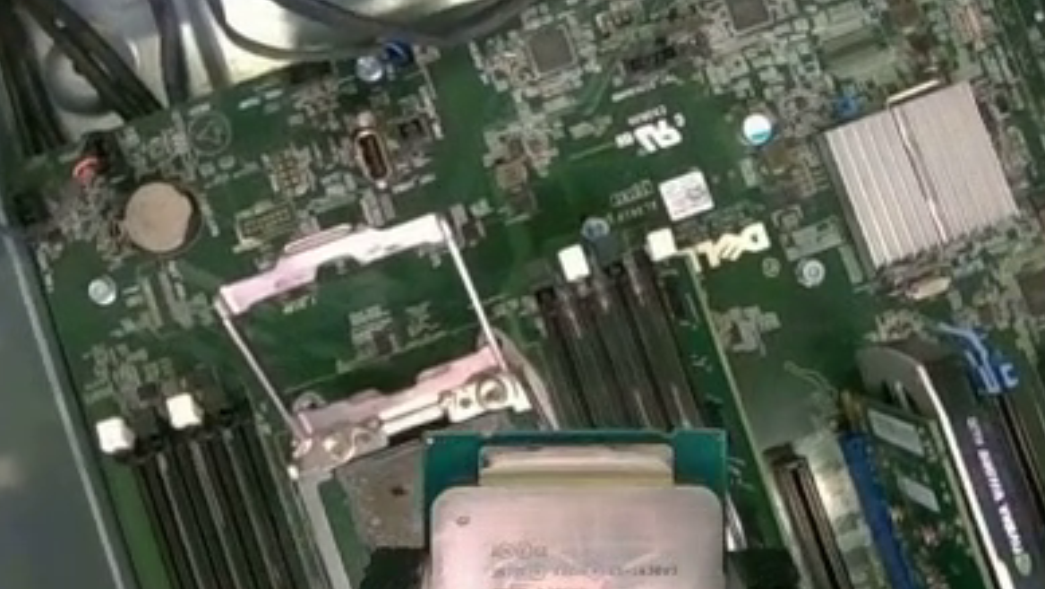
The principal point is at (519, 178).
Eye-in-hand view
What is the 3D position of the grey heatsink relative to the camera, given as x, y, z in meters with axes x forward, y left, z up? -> 0.299, -0.112, 0.003
